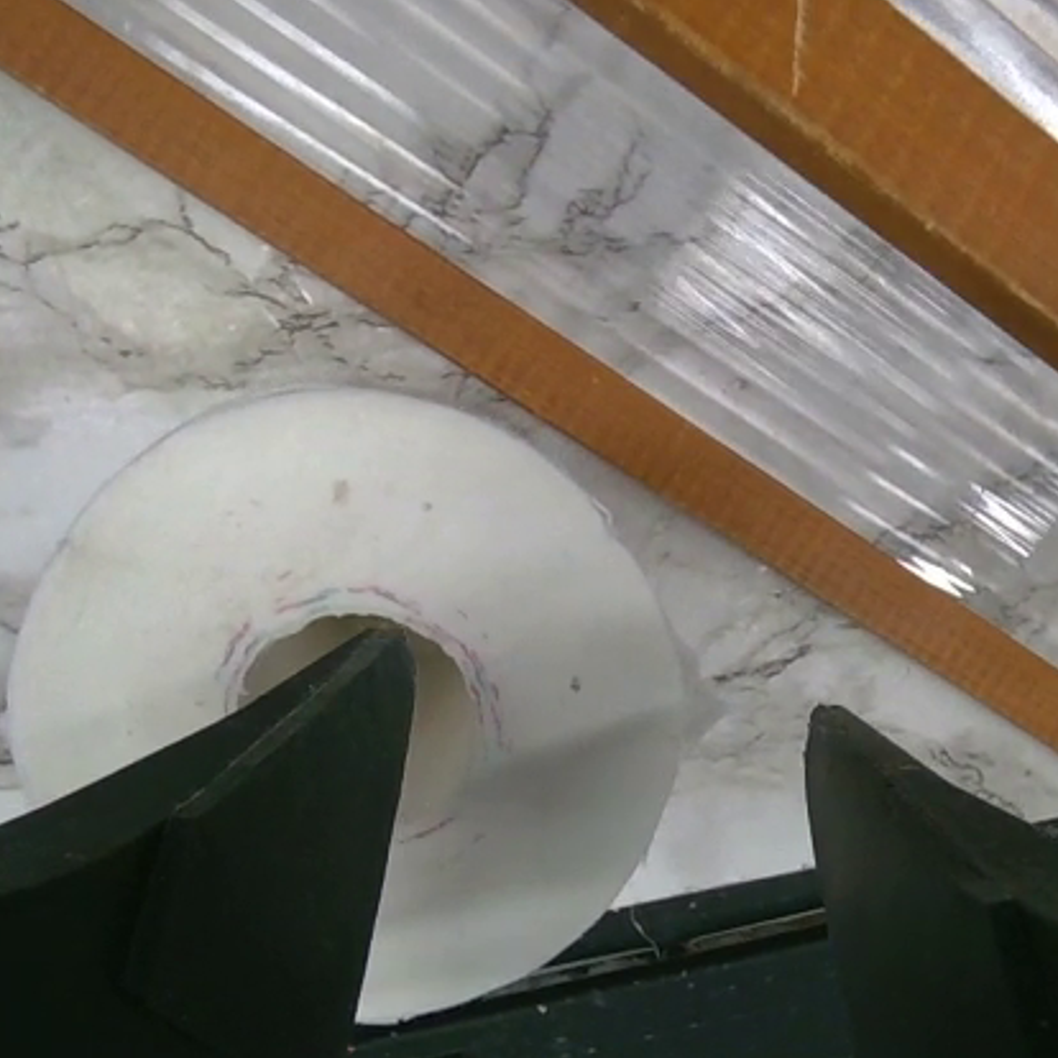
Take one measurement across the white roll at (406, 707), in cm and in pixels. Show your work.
Physical size ≈ 10.7 cm
Opposite edges: (95, 499), (635, 860)
Size in the image = sqrt((635 - 95)^2 + (860 - 499)^2) = 650 px
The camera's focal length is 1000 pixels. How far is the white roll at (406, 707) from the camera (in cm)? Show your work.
Distance = focal length * physical size / size in the image = 1000 * 10.7 / 650 = 16.5 cm
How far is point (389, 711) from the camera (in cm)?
15.1
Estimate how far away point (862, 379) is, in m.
0.283
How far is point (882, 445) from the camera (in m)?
0.288
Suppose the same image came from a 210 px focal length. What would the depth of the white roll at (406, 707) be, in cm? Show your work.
Distance = focal length * physical size / size in the image = 210 * 10.7 / 650 = 3.5 cm
